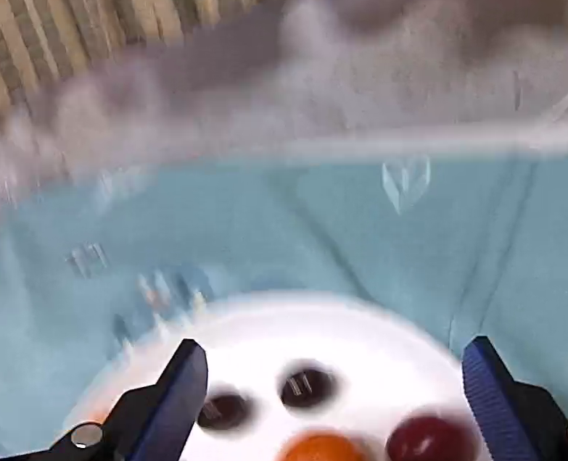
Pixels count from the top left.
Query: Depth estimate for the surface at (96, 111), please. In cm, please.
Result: 103.3 cm
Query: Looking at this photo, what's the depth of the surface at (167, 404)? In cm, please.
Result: 9.3 cm
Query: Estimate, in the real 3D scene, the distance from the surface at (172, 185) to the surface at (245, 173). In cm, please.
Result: 8.8 cm
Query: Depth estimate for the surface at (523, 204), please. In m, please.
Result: 0.293 m
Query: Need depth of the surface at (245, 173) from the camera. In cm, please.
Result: 43.5 cm
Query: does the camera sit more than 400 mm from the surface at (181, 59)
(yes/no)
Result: yes
